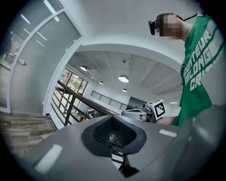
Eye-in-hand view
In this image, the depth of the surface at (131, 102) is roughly 5.909 m.
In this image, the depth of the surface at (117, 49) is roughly 1.007 m.
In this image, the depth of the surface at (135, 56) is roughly 2.480 m.
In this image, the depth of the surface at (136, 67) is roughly 3.189 m.
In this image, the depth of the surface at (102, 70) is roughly 5.081 m.
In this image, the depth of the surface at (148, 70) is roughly 3.026 m.
